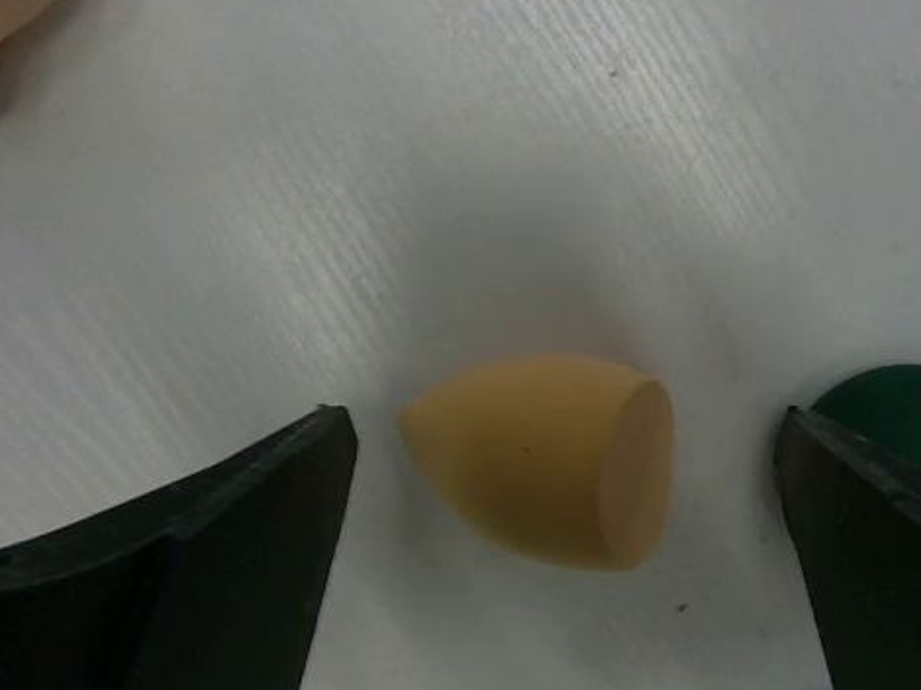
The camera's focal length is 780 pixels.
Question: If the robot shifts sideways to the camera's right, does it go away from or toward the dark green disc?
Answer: Toward

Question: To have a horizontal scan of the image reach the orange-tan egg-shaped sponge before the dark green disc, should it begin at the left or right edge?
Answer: Left

